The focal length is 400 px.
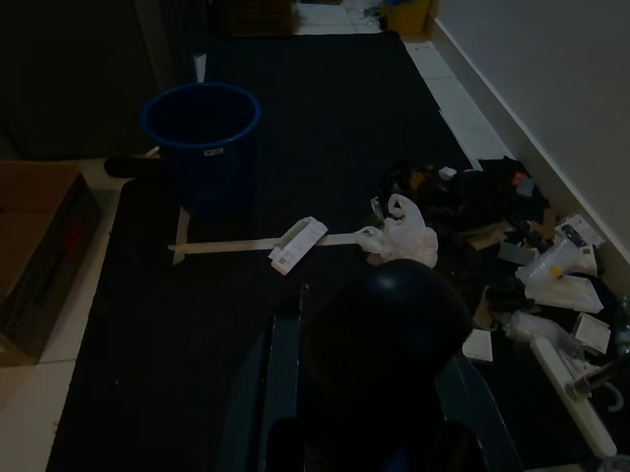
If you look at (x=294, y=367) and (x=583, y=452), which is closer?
(x=294, y=367)

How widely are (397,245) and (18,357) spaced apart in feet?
2.196

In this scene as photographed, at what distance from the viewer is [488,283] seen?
754mm

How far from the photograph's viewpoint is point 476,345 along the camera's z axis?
0.685 m

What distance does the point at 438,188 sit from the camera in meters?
0.884

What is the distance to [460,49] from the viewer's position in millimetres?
1329

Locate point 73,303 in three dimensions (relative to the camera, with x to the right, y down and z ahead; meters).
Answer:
(-0.460, 0.130, 0.738)

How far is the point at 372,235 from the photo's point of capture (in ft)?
2.680

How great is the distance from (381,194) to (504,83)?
543 mm

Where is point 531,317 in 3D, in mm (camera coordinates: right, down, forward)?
(367, 146, 696)

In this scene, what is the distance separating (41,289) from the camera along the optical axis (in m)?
0.675

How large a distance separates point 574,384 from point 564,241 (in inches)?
13.29

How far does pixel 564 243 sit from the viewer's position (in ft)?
2.547

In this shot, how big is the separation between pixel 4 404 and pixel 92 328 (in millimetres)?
155

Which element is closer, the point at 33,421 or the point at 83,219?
the point at 33,421

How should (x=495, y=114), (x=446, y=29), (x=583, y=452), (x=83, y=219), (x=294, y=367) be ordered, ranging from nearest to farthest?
(x=294, y=367), (x=583, y=452), (x=83, y=219), (x=495, y=114), (x=446, y=29)

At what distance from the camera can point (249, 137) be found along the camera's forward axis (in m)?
0.763

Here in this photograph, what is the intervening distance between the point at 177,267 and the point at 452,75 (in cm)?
110.7

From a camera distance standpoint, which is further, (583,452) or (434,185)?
(434,185)

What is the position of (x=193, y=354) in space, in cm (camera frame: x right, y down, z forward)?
(-21.5, 20.5, 67.4)

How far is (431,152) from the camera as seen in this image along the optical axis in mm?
1066

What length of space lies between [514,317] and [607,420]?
198 mm

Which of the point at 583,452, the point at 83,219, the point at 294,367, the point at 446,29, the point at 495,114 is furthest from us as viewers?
the point at 446,29
